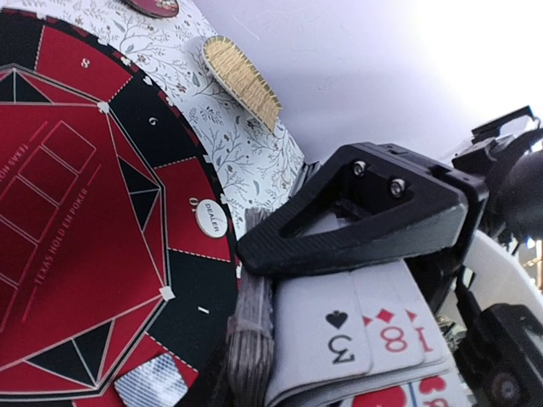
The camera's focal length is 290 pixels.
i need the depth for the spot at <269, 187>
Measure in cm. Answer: It's 48.6 cm away.
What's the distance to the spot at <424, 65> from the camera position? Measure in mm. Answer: About 563 mm.
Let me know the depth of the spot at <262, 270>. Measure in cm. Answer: I'd say 8.1 cm.
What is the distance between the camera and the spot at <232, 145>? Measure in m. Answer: Roughly 0.445 m.
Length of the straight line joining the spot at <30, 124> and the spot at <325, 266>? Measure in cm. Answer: ~26.2 cm
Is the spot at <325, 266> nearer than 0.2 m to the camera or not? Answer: Yes
